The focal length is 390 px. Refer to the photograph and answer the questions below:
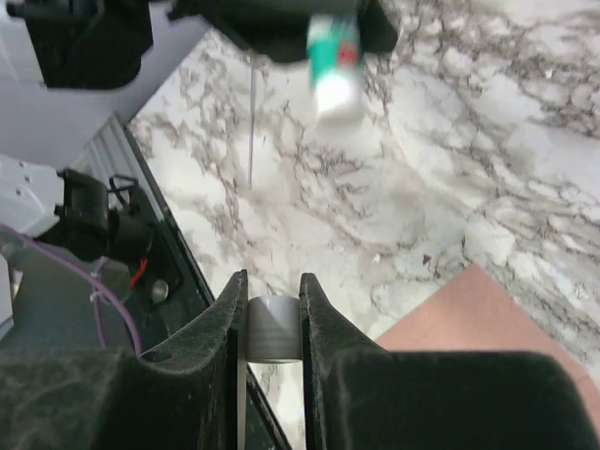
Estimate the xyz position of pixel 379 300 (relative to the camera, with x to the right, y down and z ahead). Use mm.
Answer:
(74, 70, 357)

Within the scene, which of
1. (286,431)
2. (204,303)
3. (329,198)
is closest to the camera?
(286,431)

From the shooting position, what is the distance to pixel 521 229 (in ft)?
1.04

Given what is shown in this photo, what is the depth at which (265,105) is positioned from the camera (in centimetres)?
51.0

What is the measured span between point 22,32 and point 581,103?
1.363ft

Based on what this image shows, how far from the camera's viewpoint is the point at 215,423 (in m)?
0.06

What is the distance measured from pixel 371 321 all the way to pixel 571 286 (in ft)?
0.52

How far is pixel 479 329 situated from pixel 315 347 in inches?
10.84

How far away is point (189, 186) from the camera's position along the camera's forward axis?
0.54 metres

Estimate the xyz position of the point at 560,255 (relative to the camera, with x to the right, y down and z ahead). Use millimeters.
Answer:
(202, 24, 298)

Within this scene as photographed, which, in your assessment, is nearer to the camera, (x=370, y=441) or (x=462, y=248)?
(x=370, y=441)

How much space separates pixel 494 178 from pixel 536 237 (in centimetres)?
6.2

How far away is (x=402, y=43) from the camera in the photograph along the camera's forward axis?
431mm

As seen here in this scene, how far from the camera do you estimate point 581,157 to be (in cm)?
31.1

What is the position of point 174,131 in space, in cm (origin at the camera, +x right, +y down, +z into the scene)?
(-19.2, -14.4, 59.2)

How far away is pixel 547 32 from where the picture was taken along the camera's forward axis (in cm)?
35.5

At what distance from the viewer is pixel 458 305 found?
32.0 cm

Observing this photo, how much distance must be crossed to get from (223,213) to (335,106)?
0.37 meters

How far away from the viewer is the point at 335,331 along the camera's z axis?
3.47 inches

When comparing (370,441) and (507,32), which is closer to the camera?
(370,441)

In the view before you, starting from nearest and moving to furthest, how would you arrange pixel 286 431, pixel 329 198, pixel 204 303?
1. pixel 286 431
2. pixel 329 198
3. pixel 204 303

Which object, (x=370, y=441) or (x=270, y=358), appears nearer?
(x=370, y=441)

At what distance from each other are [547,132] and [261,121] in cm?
31.9
